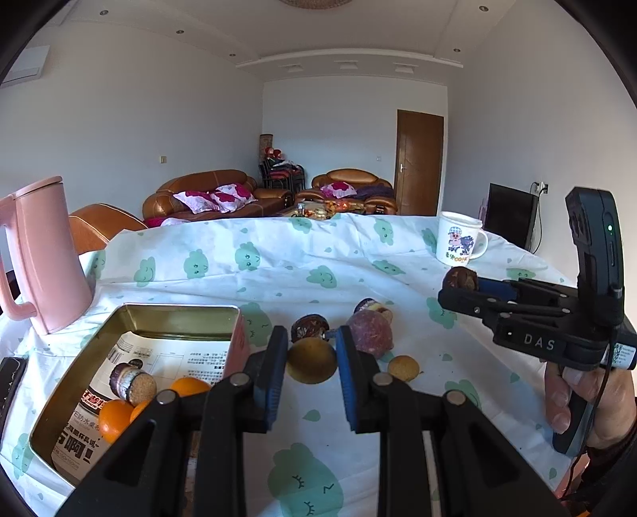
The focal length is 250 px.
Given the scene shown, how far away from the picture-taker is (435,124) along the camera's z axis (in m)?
3.400

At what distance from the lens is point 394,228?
50.1cm

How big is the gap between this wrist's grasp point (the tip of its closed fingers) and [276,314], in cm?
15.9

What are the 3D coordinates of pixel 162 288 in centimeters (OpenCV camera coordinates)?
(-23.2, 2.5, 32.7)

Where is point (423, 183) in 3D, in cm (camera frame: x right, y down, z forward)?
(205.1, -163.2, 391.3)

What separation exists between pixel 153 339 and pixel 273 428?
170mm

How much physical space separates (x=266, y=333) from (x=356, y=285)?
16.2 centimetres

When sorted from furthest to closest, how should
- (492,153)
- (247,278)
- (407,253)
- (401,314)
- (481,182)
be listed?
(481,182)
(492,153)
(407,253)
(247,278)
(401,314)

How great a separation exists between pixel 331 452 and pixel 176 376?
0.152 meters

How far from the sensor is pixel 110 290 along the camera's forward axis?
290mm

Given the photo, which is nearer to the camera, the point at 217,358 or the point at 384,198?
the point at 217,358

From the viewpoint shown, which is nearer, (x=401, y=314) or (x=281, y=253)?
(x=401, y=314)

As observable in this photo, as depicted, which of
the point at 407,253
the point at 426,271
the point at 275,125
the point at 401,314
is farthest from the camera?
the point at 275,125

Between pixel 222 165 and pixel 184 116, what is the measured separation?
1091mm

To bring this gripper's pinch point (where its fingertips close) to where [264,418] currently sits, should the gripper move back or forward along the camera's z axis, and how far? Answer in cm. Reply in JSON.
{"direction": "back", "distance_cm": 6.4}

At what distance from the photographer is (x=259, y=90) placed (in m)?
3.780

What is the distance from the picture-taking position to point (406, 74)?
9.733ft

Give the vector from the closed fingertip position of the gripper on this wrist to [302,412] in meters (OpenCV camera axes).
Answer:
(-0.007, 0.075, 0.038)

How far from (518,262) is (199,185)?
3060 mm

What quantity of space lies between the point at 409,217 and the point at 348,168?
389.2 cm

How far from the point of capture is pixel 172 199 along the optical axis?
2.179 metres

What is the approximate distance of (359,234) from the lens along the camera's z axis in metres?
0.475

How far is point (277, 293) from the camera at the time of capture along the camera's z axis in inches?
13.05

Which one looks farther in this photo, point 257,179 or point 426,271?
point 257,179

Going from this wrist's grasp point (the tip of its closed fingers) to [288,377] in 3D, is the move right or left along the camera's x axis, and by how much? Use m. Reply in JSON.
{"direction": "left", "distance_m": 0.021}

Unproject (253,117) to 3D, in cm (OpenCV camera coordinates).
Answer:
(-110.4, -293.6, 385.3)

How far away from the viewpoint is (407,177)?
3.954 meters
